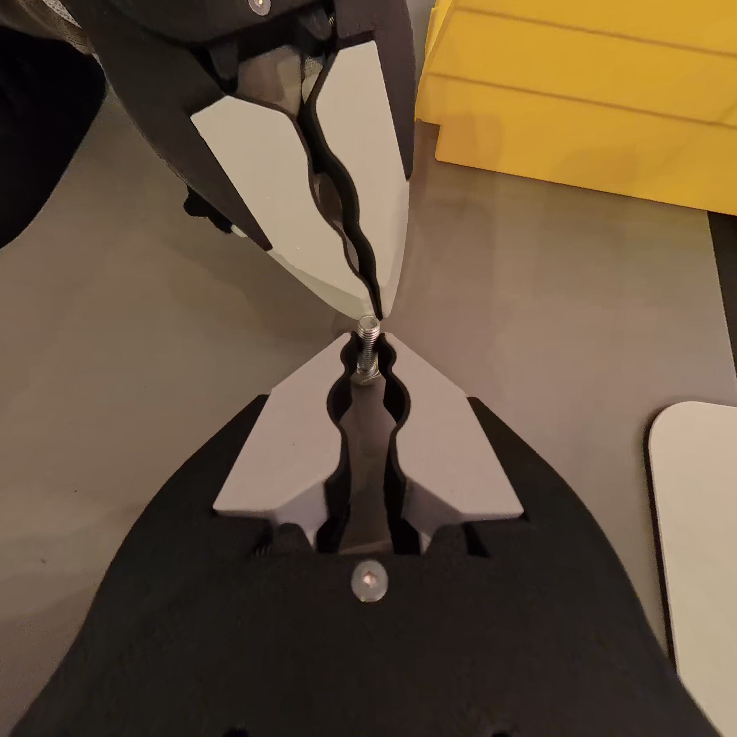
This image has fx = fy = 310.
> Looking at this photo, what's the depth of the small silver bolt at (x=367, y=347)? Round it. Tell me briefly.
Roughly 5 inches.
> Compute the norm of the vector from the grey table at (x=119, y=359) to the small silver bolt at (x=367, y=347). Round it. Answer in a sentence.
I get 5 inches.
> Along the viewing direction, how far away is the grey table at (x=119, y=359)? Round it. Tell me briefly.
6 inches from the camera.
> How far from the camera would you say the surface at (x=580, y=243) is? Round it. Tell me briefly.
Roughly 8 inches.
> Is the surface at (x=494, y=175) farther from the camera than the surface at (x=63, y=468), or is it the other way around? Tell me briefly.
the surface at (x=494, y=175)
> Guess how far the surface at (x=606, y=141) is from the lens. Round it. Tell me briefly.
Estimated at 7 inches.
